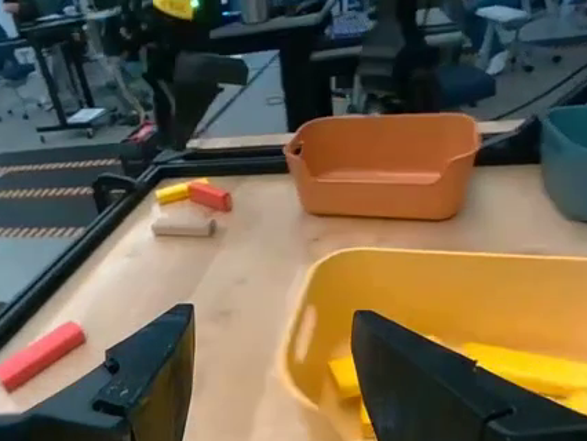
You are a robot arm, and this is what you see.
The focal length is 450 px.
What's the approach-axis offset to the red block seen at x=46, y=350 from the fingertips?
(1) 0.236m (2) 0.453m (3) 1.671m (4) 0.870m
(1) 0.236m
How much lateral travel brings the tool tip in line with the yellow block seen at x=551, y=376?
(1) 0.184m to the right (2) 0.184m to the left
(1) 0.184m to the right
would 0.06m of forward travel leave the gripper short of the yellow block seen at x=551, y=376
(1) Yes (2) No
(1) Yes
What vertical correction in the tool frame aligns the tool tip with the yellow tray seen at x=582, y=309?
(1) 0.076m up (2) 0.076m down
(2) 0.076m down
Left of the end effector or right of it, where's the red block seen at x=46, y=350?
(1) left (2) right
(1) left
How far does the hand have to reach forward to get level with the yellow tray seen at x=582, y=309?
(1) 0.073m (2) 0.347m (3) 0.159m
(3) 0.159m
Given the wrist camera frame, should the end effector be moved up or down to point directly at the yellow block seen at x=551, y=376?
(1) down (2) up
(1) down
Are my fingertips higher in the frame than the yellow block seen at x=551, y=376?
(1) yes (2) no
(1) yes
